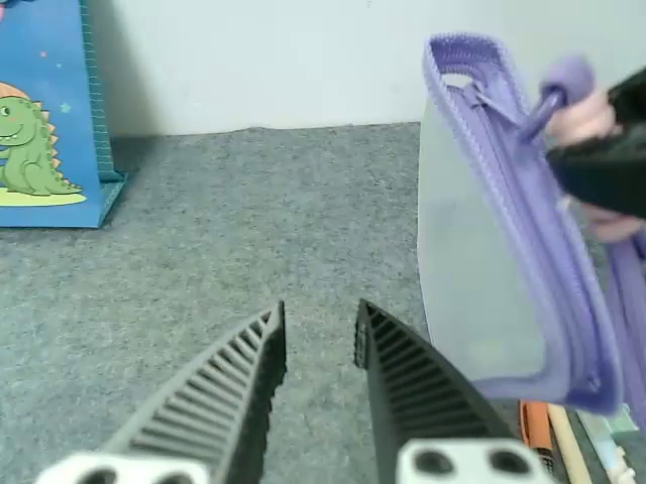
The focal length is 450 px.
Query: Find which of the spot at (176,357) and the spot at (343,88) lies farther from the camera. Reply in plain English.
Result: The spot at (343,88) is more distant.
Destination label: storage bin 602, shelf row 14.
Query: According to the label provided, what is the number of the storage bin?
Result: Storage bin 602.
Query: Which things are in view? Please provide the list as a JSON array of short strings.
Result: ["translucent pouch with purple trim", "blue item with a dinosaur picture", "pen-like items", "gripper jaws", "grey fabric-like surface", "white wall"]
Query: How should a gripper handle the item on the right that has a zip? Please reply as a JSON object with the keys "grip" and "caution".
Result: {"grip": "Hold it gently but securely by its edge or pull tab.", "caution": "Avoid crushing its flexible sides or snagging the zip."}
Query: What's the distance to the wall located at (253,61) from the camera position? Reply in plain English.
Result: About 0.467m.
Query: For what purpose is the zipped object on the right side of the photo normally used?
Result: It is normally used to store and carry small items, such as stationery.
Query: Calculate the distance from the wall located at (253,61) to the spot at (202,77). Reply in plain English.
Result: Around 0.058m.
